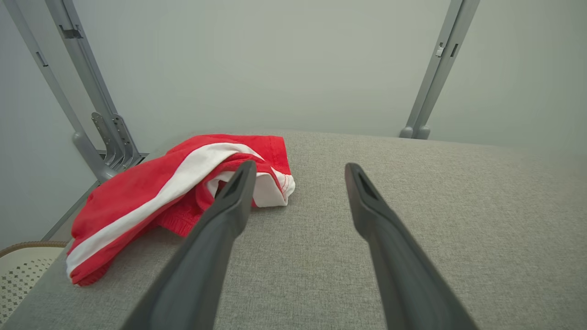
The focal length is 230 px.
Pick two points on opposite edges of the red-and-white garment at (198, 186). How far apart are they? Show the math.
Real size ≈ 22.0 cm
Endpoints: (74, 237), (285, 152)
Size in the image = √((285 − 74)² + (237 − 152)²) = 227 px
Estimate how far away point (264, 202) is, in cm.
24.6
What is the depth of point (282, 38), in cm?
52.3
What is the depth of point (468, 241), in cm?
23.9
